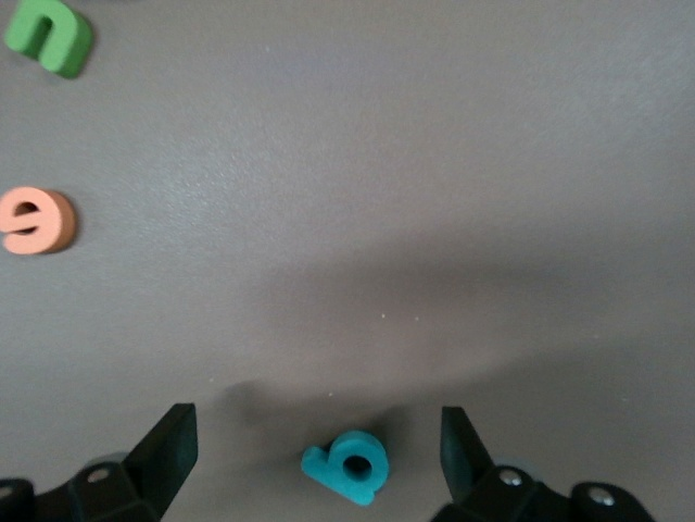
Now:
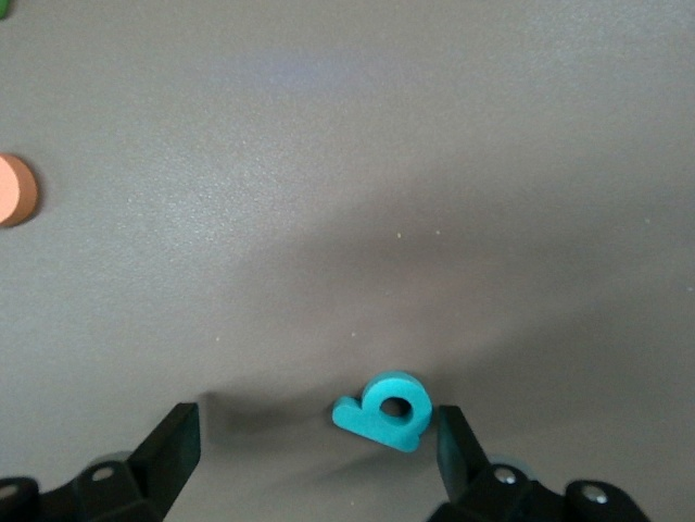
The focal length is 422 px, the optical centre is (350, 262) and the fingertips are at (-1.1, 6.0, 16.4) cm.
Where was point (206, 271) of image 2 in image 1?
[216, 293]
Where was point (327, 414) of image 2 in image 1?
[297, 460]
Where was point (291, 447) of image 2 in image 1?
[261, 485]
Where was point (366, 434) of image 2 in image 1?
[328, 485]
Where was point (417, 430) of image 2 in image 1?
[373, 486]
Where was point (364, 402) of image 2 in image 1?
[330, 457]
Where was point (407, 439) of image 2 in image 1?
[364, 494]
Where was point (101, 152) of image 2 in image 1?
[134, 187]
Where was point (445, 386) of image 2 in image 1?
[405, 446]
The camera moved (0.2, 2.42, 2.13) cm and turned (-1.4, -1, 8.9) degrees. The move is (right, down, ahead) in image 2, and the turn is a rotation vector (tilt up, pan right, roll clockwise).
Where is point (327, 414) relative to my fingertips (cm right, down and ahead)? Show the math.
In image 1: (297, 460)
Lens distortion: small
With the camera's turn undone = (297, 460) rotated by (1.4, 1, -8.9) degrees = (335, 452)
Parallax in y = 452 − 414 = 38 px
Pixels from centre = 452 − 262 = 190 px
Depth = (focal length × move down − pixels from centre × move ahead) ÷ parallax = (422 × 2.42 − 190 × 2.13) ÷ 38 = (1021.24 − 404.7) ÷ 38 = 616.54 ÷ 38 = 16.2 cm
Right of the camera = (x − centre x) × depth ÷ focal length = (327 − 350) × 16.2 ÷ 422 = -0.9 cm
Down from the camera = (y − centre y) × depth ÷ focal length = (414 − 262) × 16.2 ÷ 422 = 5.8 cm
From the fingertips = (right, down, depth) − fingertips = (-0.9, 5.8, 16.2) − (-1.1, 6.0, 16.4) = (0.2, -0.2, -0.2) cm
Would the fingertips close on that exact spot? yes
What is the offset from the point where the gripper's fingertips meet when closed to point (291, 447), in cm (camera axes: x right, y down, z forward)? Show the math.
In image 1: (261, 485)
Lens distortion: small
With the camera's turn undone = (261, 485) rotated by (1.4, 1, -8.9) degrees = (304, 482)
Parallax in y = 482 − 447 = 35 px
Pixels from centre = 482 − 262 = 220 px
Depth = (focal length × move down − pixels from centre × move ahead) ÷ parallax = (422 × 2.42 − 220 × 2.13) ÷ 35 = (1021.24 − 468.6) ÷ 35 = 552.64 ÷ 35 = 15.8 cm
Right of the camera = (x − centre x) × depth ÷ focal length = (291 − 350) × 15.8 ÷ 422 = -2.2 cm
Down from the camera = (y − centre y) × depth ÷ focal length = (447 − 262) × 15.8 ÷ 422 = 6.9 cm
From the fingertips = (right, down, depth) − fingertips = (-2.2, 6.9, 15.8) − (-1.1, 6.0, 16.4) = (-1.1, 0.9, -0.6) cm
Would the fingertips close on that exact spot? yes
